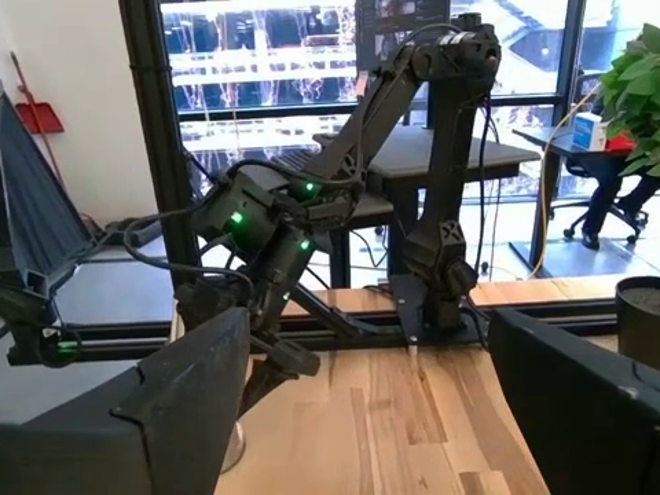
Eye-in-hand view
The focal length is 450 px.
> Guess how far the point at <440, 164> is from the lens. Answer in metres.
0.581 m
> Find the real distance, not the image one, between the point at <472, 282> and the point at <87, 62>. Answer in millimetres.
3445 mm
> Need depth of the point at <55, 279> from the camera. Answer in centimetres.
278.2 cm
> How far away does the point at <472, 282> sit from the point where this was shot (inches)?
24.5 in
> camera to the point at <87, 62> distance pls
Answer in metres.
3.147 m
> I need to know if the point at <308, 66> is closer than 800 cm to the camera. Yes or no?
Yes
